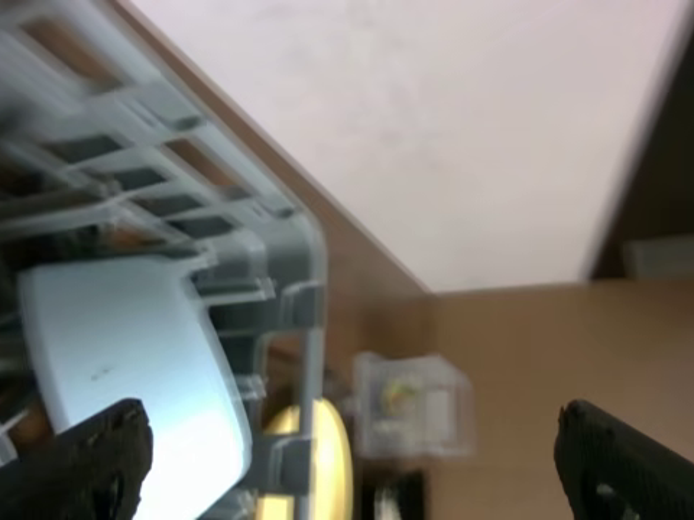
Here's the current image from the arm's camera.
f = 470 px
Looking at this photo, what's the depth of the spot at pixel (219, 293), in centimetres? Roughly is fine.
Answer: Approximately 33 cm.
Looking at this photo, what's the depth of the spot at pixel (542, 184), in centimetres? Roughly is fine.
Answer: Approximately 59 cm.
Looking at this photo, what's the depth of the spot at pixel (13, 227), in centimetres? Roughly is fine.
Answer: Approximately 18 cm.
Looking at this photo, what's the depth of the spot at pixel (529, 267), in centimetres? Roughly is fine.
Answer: Approximately 98 cm.
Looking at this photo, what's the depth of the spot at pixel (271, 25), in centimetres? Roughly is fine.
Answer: Approximately 33 cm.
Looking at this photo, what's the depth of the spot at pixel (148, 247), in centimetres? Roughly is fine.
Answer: Approximately 29 cm.
